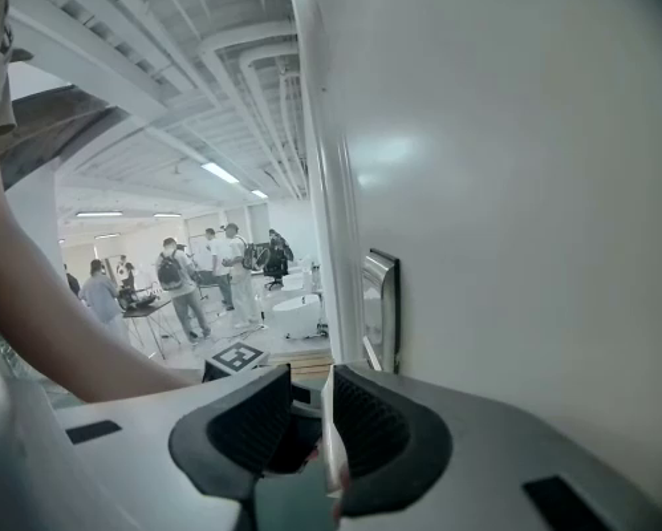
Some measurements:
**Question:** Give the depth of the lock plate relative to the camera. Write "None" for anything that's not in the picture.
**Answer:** About 6.5 inches

